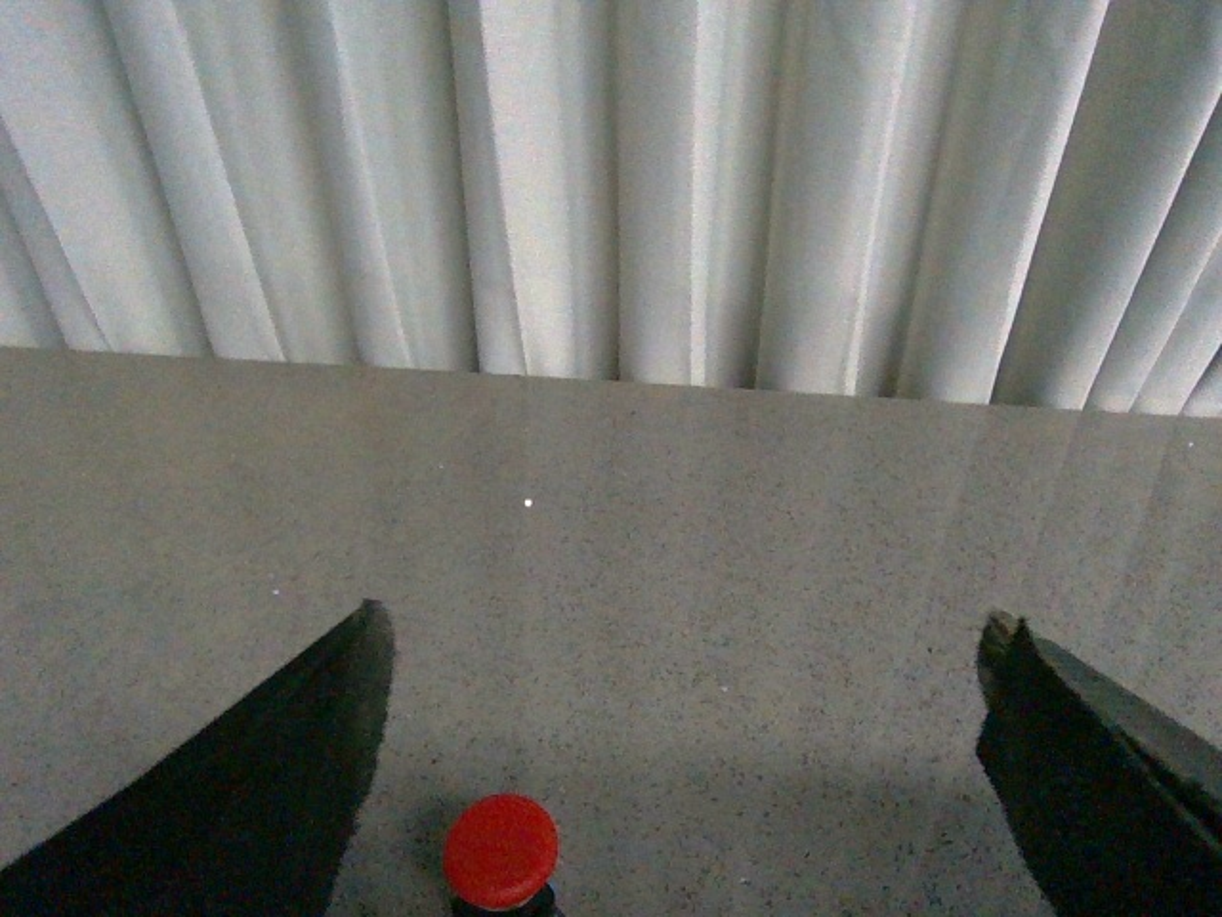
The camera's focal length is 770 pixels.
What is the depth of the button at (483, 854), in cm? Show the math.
Real size ≈ 3.9 cm
Edges: (443, 854), (558, 854)
Size in pixels = 558 - 443 = 115 px
Distance = focal length · real size / size in pixels = 770 · 3.9 / 115 = 26.1 cm
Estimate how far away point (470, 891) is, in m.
0.242
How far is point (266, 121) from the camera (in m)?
0.625
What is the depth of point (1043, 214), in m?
0.588
